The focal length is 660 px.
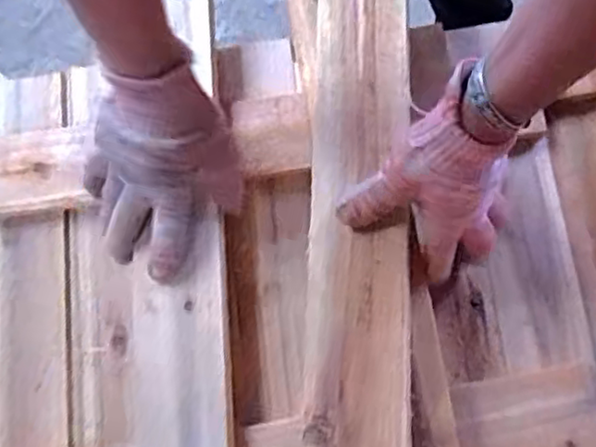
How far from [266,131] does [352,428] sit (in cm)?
27.6

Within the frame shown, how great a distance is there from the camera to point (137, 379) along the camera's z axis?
0.579m

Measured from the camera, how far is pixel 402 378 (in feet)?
1.540

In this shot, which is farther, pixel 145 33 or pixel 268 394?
pixel 268 394

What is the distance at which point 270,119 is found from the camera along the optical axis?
0.611 metres

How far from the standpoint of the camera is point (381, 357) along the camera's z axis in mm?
474

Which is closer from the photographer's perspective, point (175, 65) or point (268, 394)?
point (175, 65)

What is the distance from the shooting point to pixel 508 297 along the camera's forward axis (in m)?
0.546

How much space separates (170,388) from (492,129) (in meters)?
0.334

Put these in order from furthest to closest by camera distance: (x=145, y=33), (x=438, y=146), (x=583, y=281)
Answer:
(x=583, y=281), (x=145, y=33), (x=438, y=146)

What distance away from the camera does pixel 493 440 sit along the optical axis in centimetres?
51.5

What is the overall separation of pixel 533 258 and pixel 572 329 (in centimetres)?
6.8

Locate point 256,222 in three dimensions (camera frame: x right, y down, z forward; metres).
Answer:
(-0.031, -0.002, 0.606)

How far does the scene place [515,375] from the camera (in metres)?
0.527

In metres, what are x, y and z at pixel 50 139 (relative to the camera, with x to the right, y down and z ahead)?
(-0.222, -0.081, 0.666)

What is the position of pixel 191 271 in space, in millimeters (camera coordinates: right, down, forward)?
(-82, 39, 576)

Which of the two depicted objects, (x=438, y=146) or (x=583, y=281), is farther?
(x=583, y=281)

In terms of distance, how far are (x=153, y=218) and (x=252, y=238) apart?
0.085 m

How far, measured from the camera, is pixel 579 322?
1.723 ft

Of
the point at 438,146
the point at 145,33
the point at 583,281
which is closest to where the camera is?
the point at 438,146

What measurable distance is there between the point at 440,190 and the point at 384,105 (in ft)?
0.337

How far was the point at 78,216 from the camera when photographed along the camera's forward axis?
65.7 cm

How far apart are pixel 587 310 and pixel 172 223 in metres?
0.351
